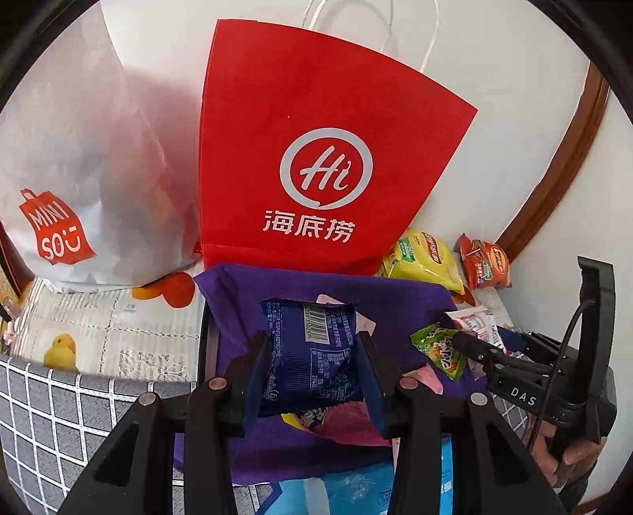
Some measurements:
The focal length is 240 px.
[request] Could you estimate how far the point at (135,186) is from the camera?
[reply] 15.8 cm
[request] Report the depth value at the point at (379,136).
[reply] 17.7 cm
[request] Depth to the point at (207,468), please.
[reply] 3.8 cm
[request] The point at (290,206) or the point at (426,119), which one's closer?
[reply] the point at (426,119)
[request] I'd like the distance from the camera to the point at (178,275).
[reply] 26.7 cm
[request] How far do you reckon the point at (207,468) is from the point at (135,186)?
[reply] 21.2 cm
